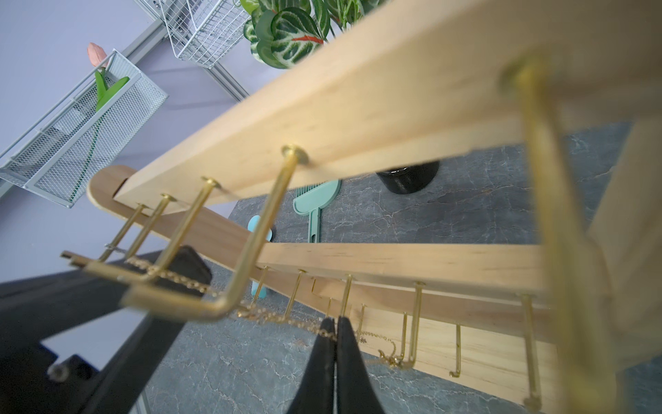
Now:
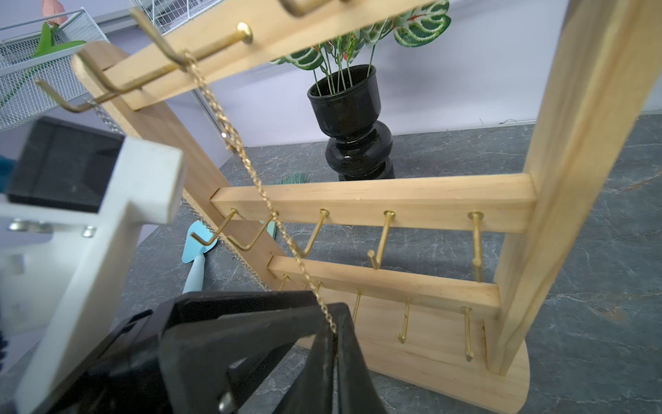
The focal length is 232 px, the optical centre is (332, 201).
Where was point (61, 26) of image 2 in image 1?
[107, 68]
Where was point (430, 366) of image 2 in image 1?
[478, 377]
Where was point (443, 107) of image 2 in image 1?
hidden
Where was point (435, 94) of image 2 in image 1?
hidden
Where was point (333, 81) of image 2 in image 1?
hidden
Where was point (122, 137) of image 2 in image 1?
moved
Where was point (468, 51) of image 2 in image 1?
out of view
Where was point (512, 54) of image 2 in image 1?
out of view
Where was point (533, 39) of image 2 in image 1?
out of view
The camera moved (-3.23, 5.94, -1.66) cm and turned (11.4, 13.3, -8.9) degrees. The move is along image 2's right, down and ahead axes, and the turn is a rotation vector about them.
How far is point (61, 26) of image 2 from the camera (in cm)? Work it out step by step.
Match in image 1: (107, 68)
Lens distortion: small, but non-square pixels can throw off triangulation
Depth by eye ~ 43.4 cm
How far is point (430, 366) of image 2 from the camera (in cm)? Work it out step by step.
Match in image 1: (478, 377)
Lens distortion: small, but non-square pixels can throw off triangulation
Depth by eye ~ 20.4 cm
